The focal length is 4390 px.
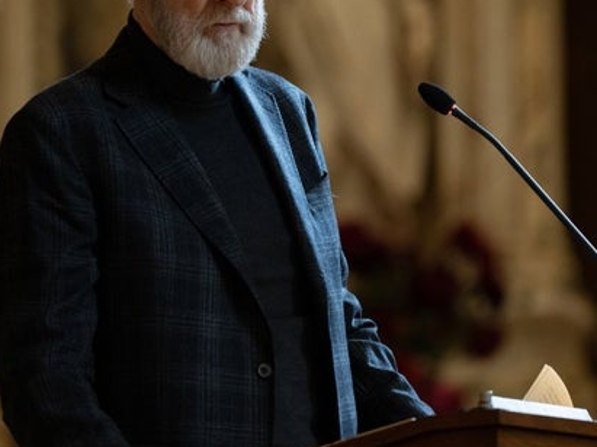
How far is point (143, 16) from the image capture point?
22.6ft

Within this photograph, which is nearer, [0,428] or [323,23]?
[0,428]

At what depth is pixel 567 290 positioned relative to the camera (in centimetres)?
1890

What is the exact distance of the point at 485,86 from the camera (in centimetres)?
1919

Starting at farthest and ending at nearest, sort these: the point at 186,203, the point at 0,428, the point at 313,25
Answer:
the point at 313,25 > the point at 0,428 > the point at 186,203

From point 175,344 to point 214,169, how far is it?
454 mm

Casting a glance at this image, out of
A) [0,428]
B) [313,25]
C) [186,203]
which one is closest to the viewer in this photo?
[186,203]

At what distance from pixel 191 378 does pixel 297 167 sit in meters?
0.71

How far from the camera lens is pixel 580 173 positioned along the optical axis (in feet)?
64.7

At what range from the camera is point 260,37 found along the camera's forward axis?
692 cm

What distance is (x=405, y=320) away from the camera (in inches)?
698

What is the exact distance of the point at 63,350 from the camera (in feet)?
19.9

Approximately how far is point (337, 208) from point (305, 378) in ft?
38.9

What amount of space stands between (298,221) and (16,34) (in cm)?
1068

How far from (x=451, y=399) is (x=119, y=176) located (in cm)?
908

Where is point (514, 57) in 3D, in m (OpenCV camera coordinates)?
(0.95, -0.73, 19.33)

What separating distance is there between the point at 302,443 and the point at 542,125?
12735 millimetres

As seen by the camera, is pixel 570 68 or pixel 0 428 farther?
pixel 570 68

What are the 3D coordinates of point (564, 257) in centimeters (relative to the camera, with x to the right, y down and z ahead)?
(115, 15, 1904)

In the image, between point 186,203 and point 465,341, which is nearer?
point 186,203

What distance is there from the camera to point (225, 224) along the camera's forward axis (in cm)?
647

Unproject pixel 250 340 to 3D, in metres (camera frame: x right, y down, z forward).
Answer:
(-0.07, 0.17, 6.39)

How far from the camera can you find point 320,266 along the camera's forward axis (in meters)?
6.52
